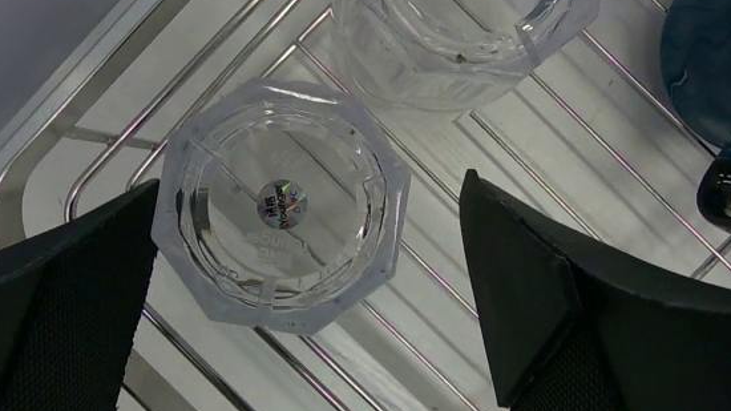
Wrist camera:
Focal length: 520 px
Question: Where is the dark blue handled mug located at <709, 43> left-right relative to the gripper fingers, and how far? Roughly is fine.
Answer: Right 14 centimeters

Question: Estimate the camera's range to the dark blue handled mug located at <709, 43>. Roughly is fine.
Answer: 19 centimeters

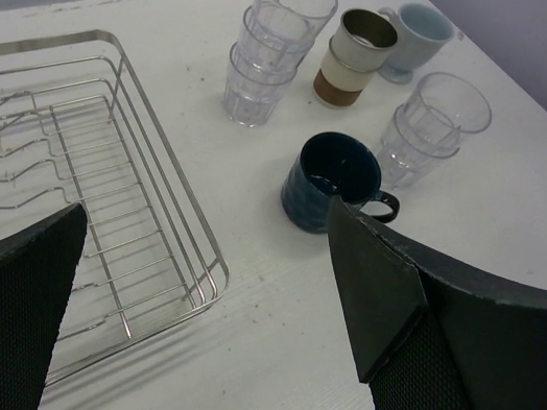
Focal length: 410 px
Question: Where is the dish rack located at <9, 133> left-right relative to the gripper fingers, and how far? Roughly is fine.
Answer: Left 24 centimeters

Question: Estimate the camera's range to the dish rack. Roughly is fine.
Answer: 47 centimeters

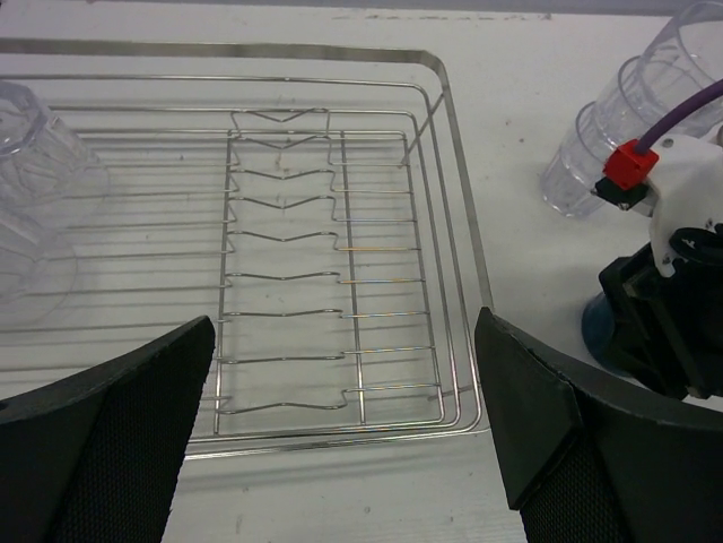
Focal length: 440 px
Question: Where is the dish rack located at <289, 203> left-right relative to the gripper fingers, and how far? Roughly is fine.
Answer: Left 7 centimeters

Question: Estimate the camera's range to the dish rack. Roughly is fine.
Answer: 42 centimeters

